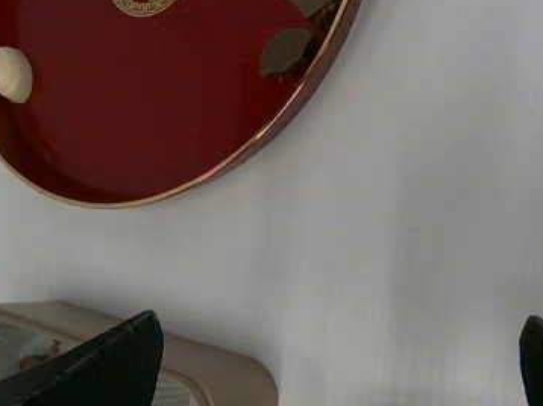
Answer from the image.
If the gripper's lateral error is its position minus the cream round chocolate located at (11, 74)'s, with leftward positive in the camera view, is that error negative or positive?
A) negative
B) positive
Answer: A) negative
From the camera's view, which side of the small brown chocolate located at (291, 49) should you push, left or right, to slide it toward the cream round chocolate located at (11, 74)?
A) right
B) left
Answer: A) right
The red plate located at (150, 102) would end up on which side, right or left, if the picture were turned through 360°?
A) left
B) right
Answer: A) left
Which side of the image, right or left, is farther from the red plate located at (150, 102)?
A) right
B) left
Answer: A) right
